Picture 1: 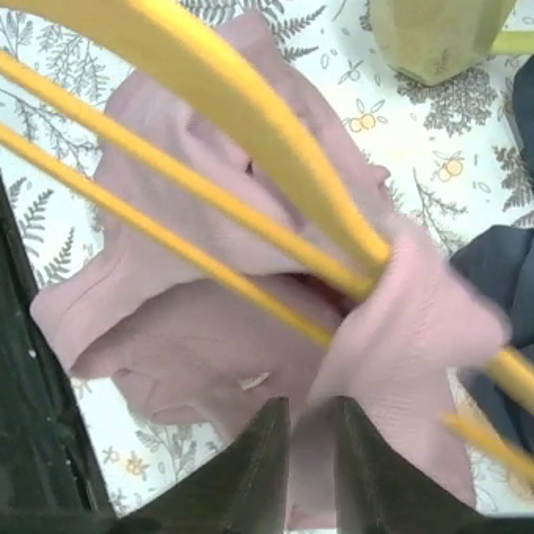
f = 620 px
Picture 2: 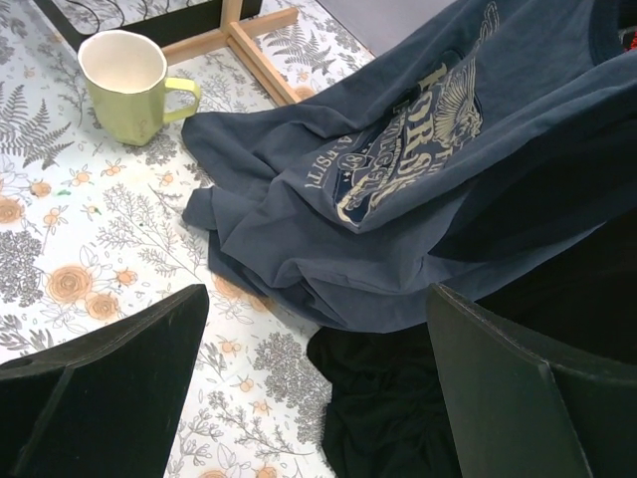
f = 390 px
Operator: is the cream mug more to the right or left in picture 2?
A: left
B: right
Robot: A
